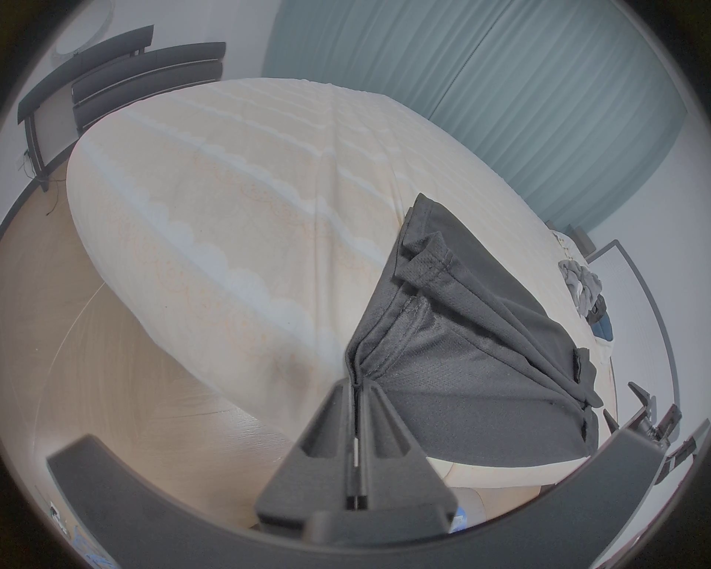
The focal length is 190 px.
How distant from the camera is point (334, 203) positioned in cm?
14.0

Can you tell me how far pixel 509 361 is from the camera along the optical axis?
147 millimetres

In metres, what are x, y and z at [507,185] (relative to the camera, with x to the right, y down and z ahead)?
(0.895, -0.586, 0.864)

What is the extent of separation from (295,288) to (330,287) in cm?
2.0

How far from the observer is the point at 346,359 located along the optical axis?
0.314ft

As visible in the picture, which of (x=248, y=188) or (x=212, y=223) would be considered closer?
(x=212, y=223)

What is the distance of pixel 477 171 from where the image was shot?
0.55 meters

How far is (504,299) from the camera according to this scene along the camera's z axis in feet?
0.56

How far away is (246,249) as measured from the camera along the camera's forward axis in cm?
9.8

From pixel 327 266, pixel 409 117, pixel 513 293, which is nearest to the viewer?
pixel 327 266

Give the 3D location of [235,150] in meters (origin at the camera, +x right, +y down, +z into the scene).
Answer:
(-0.106, -0.120, 0.131)

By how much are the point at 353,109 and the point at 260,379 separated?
50.8 centimetres

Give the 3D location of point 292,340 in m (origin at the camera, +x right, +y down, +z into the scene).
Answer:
(-0.030, 0.027, 0.089)

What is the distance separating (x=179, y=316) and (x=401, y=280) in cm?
13.5

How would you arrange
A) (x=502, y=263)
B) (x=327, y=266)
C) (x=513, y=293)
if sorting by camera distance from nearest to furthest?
(x=327, y=266), (x=513, y=293), (x=502, y=263)

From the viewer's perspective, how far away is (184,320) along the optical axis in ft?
0.26

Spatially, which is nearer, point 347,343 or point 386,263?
point 347,343

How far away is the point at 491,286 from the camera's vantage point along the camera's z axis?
17.3 centimetres

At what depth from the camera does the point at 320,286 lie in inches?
4.11

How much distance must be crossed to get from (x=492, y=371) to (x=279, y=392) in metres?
0.17

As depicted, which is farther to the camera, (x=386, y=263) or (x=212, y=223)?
(x=386, y=263)

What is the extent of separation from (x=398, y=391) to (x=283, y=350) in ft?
0.22

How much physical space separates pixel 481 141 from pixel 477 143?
3.4cm
